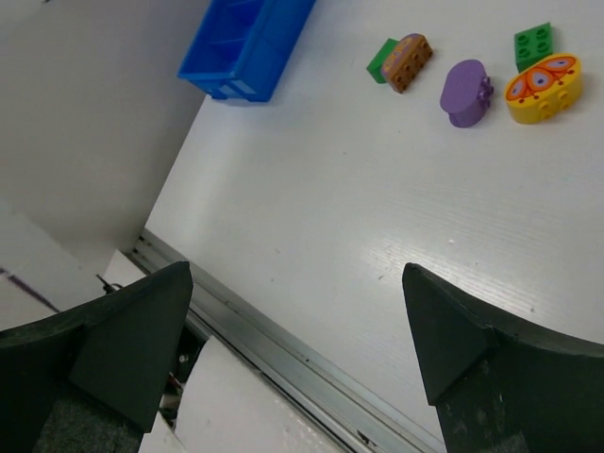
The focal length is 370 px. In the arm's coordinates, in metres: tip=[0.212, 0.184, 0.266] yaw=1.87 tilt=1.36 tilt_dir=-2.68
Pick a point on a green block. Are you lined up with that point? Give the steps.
Green block: at (533, 42)
Where the gripper would land if lowered straight down: (477, 339)
Offset right in the image: about 0.110 m
Offset up in the image: about 0.271 m
Image right, in the arm's axes = (cos(yaw), sin(yaw)) = (cos(1.87), sin(1.87)) = (-0.295, 0.956)
Image up, in the arm's axes = (-sin(yaw), cos(yaw)) = (-0.956, -0.295)
Move = offset right * image right + offset up * image up = 0.110 * (-0.295, 0.956) + 0.271 * (-0.956, -0.295) = (-0.292, 0.025) m
Goal = tip + move = (0.212, 0.184) + (-0.292, 0.025) = (-0.080, 0.209) m
Distance to move = sqrt((-0.292)^2 + 0.025^2) = 0.293 m
Lined up (within 0.02 m)? 0.293 >= 0.02, so no
